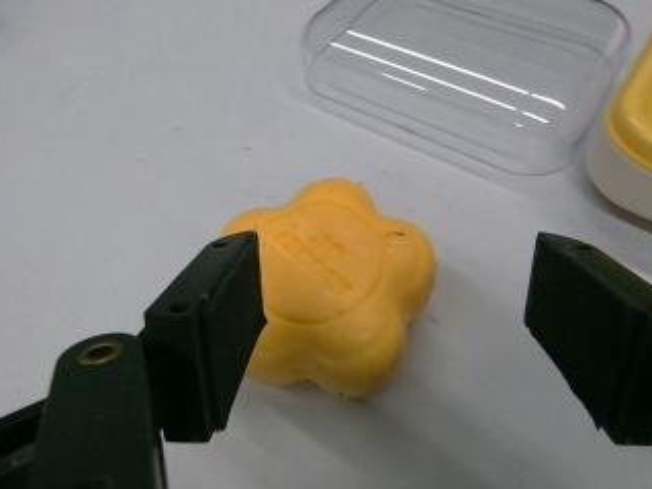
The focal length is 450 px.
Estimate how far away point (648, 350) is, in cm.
6.7
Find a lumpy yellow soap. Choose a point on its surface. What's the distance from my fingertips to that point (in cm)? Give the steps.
Where the fingertips would meet: at (391, 279), depth ~ 11.2 cm
Lumpy yellow soap: at (346, 256), depth ~ 11.9 cm
Ahead = object depth - fingertip depth = 11.9 - 11.2 = 0.7 cm
Right of the fingertips ~ -1.2 cm
Down from the fingertips ~ -0.6 cm
Straight-line distance = sqrt(ahead**2 + right**2 + down**2) = sqrt(0.7**2 + (-1.2)**2 + (-0.6)**2) = 1.5 cm
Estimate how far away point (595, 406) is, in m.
0.08
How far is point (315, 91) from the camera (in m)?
0.21
